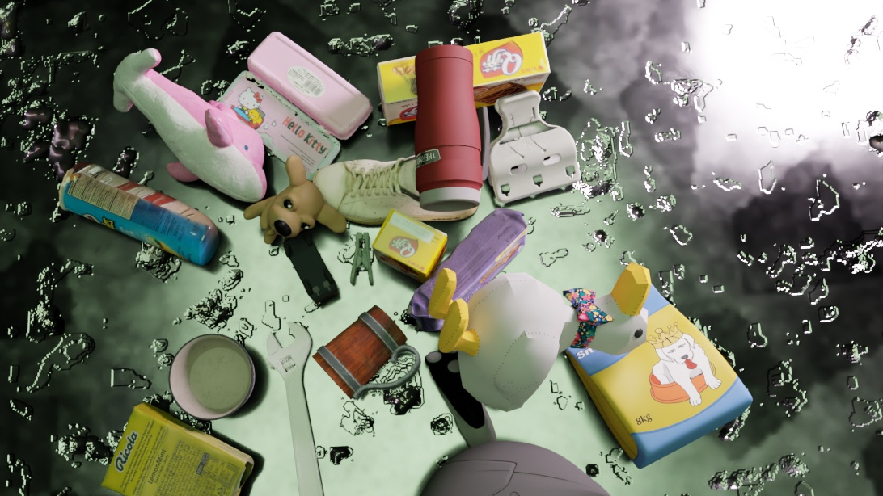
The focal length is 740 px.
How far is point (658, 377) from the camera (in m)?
0.921
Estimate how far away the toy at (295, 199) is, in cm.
103.4
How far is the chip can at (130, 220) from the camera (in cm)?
107.0
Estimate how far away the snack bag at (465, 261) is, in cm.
100.9
